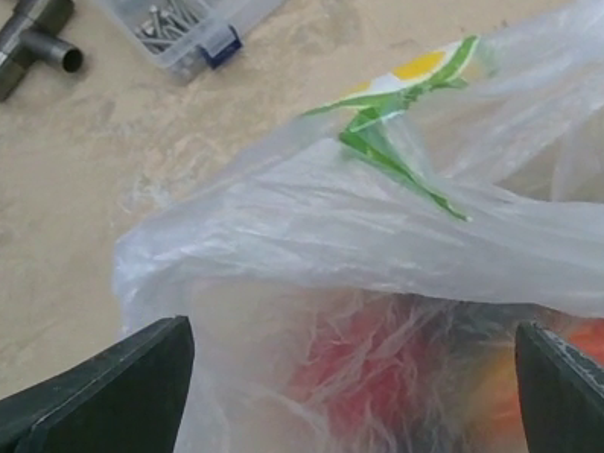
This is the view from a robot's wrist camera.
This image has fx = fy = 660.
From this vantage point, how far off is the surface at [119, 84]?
46.1 centimeters
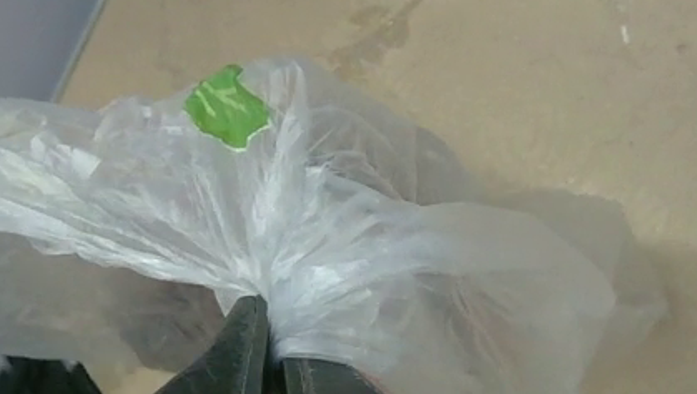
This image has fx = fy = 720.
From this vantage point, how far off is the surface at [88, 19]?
68.4 centimeters
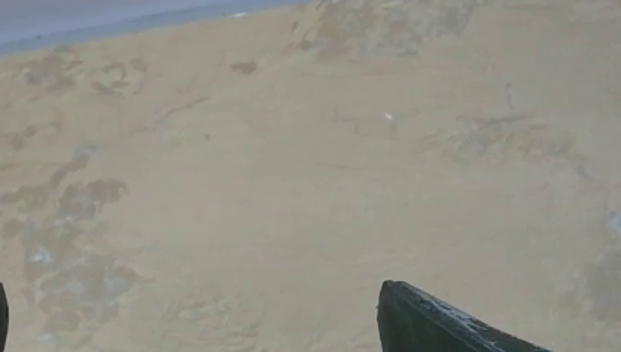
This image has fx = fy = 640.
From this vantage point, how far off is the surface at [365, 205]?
47.8 centimeters
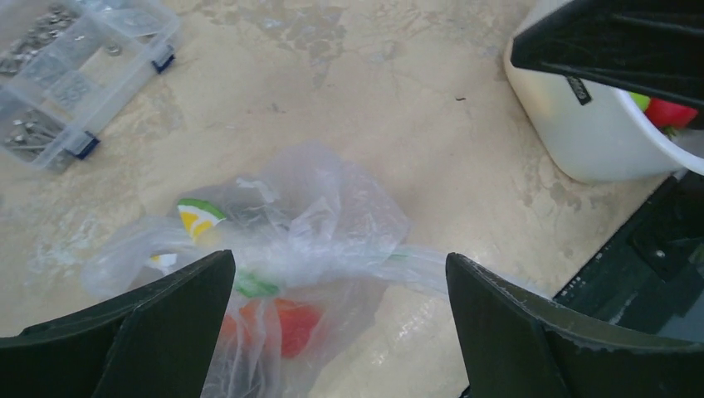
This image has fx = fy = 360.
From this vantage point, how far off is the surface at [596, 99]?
34.5 centimeters
